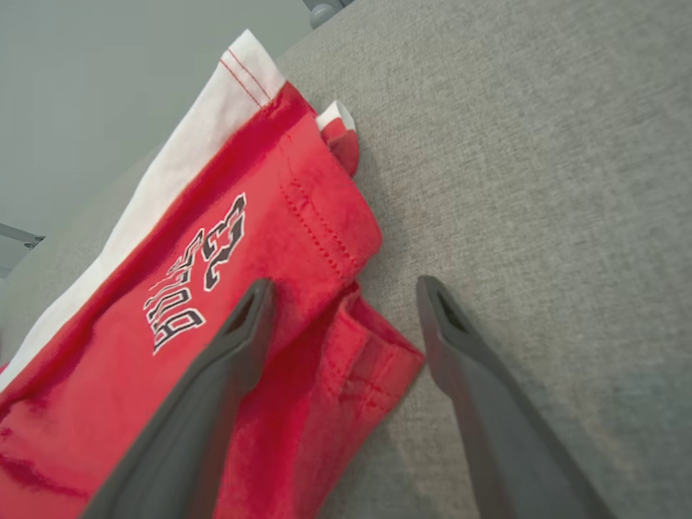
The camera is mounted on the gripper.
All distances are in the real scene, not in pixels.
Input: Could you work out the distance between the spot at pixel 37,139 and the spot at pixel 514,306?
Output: 32.6 inches.
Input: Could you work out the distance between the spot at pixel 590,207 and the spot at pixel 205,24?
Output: 21.4 inches.
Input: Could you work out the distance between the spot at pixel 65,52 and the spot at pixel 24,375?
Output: 20.2 inches.
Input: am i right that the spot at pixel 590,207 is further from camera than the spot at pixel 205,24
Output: No.
